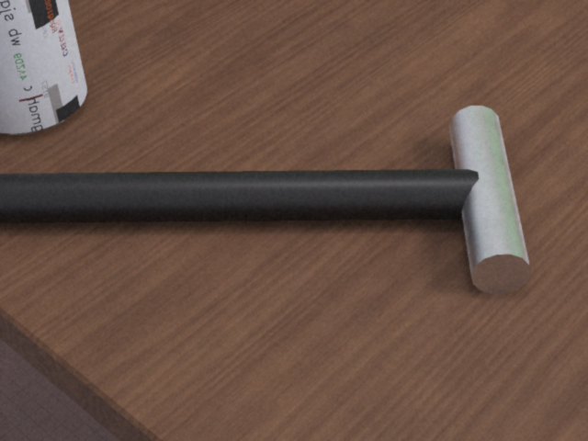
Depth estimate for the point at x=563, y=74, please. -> 22.8 inches
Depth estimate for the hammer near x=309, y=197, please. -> 18.7 inches
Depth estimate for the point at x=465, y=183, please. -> 18.6 inches
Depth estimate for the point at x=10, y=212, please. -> 19.1 inches
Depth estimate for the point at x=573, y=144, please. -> 20.9 inches
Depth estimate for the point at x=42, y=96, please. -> 21.0 inches
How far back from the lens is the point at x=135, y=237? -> 19.3 inches
